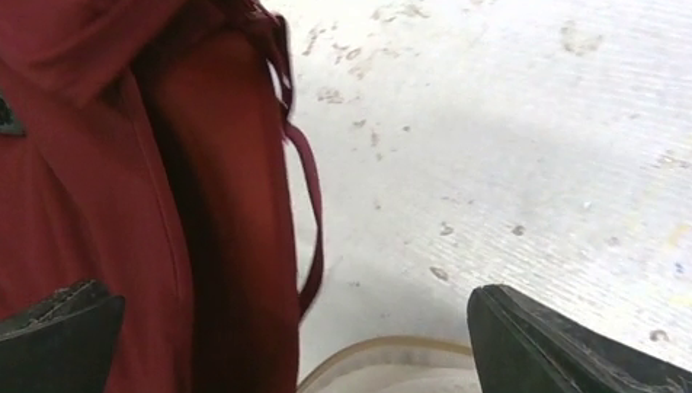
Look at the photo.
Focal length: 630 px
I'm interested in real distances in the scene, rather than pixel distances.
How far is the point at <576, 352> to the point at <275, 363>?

It comes to 8.5 cm.

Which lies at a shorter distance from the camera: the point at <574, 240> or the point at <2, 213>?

It's the point at <2, 213>.

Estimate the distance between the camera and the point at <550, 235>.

31.0 cm.

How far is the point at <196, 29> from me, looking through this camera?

About 15.2 cm from the camera.

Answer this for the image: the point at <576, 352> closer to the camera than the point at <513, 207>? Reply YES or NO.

YES.

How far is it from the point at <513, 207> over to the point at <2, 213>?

Approximately 23.6 cm.

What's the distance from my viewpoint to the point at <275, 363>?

16.0 cm or so.

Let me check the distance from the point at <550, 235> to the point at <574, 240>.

Around 1.2 cm.

